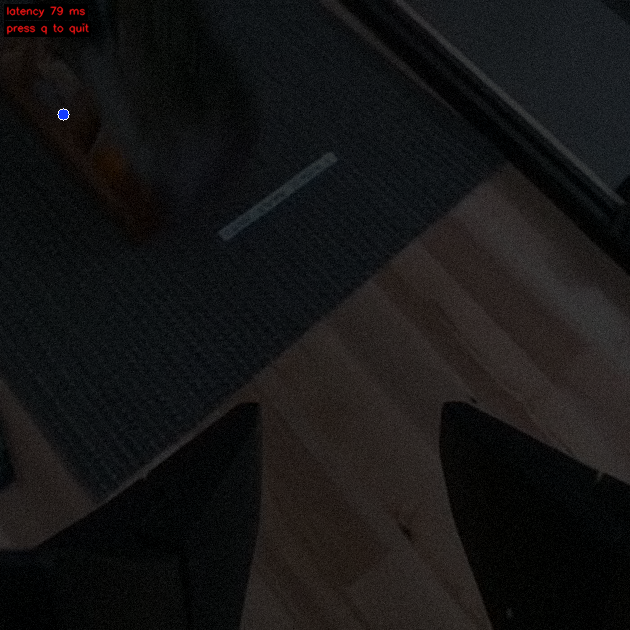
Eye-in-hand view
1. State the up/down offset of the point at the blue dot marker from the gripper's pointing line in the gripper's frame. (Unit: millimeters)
51 mm up
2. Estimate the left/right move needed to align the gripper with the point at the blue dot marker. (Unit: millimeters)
162 mm left
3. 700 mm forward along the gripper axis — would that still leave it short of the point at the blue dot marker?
no
